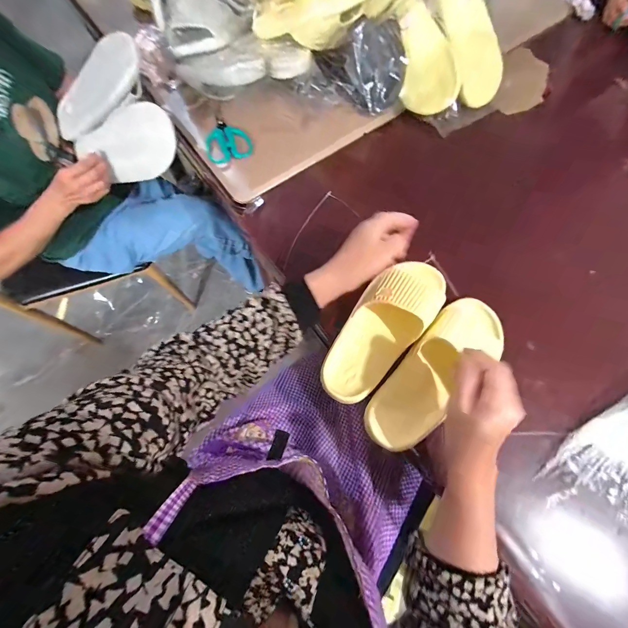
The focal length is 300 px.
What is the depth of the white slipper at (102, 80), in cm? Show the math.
Edges: (133, 38), (68, 141)
Physical size across the view ≈ 22.9 cm
Size in pixels = √((133 - 68)² + (141 - 38)²) = 122 px
Depth = focal length × physical size / size in pixels = 300 × 22.9 / 122 = 56.3 cm
